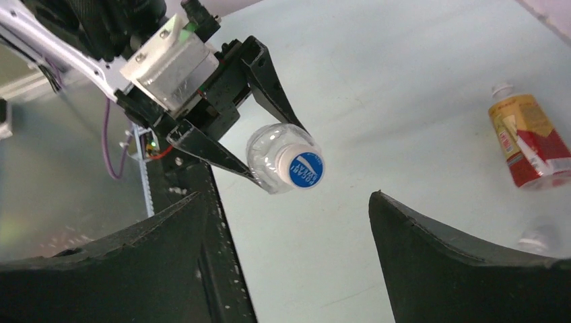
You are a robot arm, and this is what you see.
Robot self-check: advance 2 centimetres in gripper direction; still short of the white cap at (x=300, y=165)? Yes
